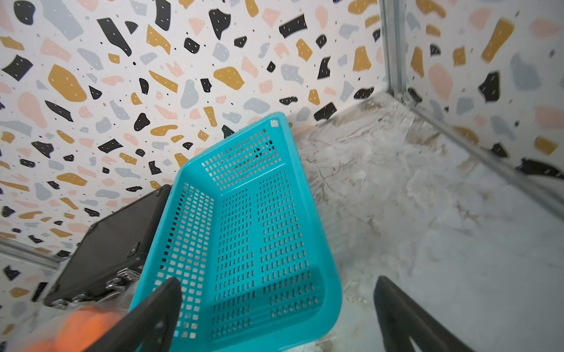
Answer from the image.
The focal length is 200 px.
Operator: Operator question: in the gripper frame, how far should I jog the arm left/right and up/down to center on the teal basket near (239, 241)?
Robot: Left: 73 mm, down: 178 mm.
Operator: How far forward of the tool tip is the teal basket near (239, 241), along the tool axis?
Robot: 213 mm.
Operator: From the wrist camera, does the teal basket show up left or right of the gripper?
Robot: Left.
